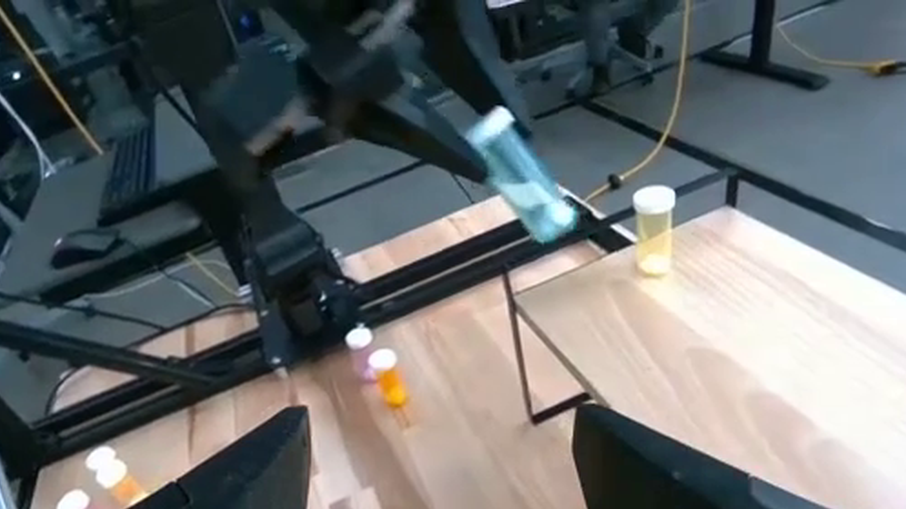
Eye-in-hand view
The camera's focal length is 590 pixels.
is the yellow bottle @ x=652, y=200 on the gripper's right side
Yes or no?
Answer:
yes
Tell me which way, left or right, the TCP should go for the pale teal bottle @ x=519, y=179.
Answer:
right
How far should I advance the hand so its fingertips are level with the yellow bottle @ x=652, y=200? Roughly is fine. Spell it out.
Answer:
three hundred thirteen millimetres
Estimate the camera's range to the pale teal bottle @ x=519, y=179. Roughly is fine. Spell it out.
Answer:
two hundred twenty-six millimetres
